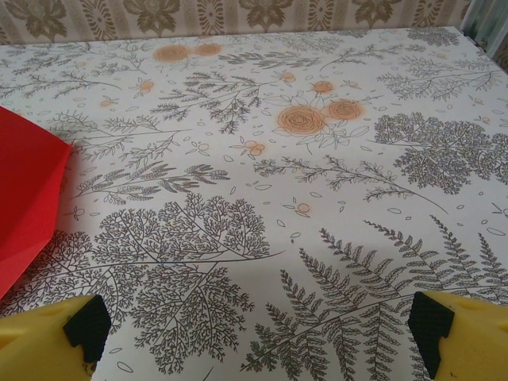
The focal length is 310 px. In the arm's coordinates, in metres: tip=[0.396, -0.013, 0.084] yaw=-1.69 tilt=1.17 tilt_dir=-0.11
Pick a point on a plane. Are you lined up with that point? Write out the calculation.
Plane: pixel (24, 198)
Going straight down, the gripper lands at: (263, 365)
Error right in the image: about -0.155 m
Error up in the image: about 0.096 m
Image right, in the arm's axes = (cos(yaw), sin(yaw)) = (cos(-1.69), sin(-1.69)) = (-0.119, -0.993)
Image up, in the arm's axes = (-sin(yaw), cos(yaw)) = (0.993, -0.119)
Move = error right * image right + error up * image up = -0.155 * (-0.119, -0.993) + 0.096 * (0.993, -0.119) = (0.114, 0.142) m
Target = tip + move = (0.396, -0.013) + (0.114, 0.142) = (0.510, 0.129) m
Distance to move = sqrt(0.114^2 + 0.142^2) = 0.182 m
Lined up (within 0.02 m)? 0.182 >= 0.02, so no
